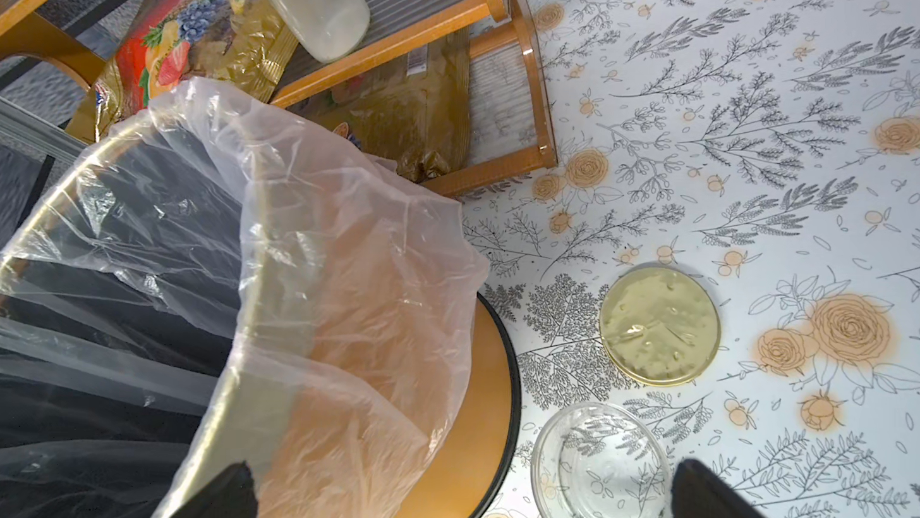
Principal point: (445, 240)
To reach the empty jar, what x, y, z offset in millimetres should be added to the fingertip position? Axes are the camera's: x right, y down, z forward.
(103, 113, 212)

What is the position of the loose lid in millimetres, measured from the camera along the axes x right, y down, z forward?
(152, 57, 321)

